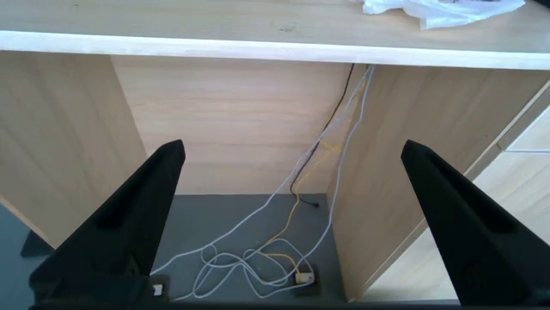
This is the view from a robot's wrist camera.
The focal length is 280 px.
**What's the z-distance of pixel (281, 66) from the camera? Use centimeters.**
81.4 cm

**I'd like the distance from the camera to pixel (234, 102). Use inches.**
35.5 in

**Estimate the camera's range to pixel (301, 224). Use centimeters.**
117.8 cm

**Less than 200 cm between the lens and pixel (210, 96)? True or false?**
True

